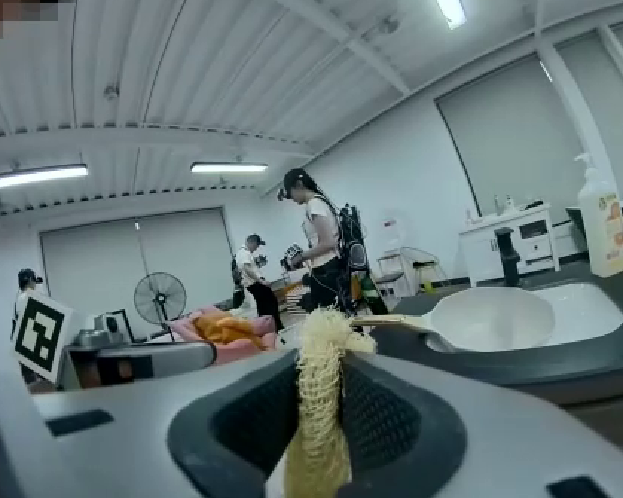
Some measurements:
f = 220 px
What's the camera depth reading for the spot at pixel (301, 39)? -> 1.64 metres
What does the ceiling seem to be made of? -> It looks like corrugated metal panels.
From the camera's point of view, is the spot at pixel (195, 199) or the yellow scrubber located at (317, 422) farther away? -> The spot at pixel (195, 199)
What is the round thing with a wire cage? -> It is a large fan.
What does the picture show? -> A gripper holds a pale yellow scrubber beside a sink area, while people wearing caps and backpacks stand in a large white room behind it.
